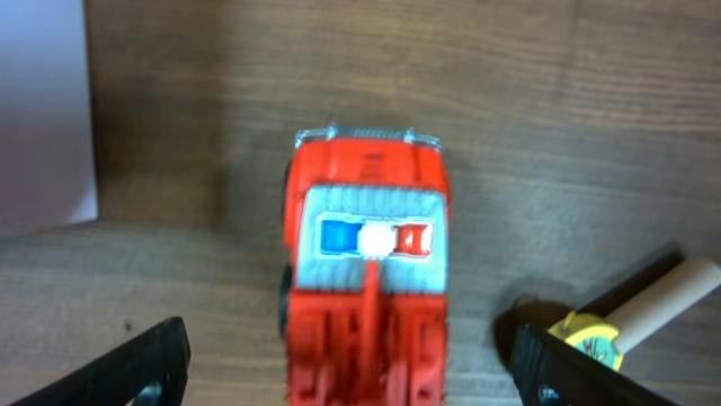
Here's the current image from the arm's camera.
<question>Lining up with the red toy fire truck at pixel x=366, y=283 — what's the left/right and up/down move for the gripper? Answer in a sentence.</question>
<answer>Move 0.3 centimeters to the right and 1.2 centimeters up.</answer>
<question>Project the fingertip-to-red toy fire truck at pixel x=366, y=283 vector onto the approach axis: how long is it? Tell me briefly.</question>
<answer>Close to 0.6 centimeters.</answer>
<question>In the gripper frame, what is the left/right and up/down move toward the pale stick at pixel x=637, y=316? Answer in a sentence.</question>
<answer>To center the pale stick at pixel x=637, y=316 on the tool axis, the gripper moves 12.4 centimeters to the right and 4.1 centimeters down.</answer>
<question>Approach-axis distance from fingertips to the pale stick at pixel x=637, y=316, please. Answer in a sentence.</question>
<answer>That'd be 5.4 centimeters.</answer>
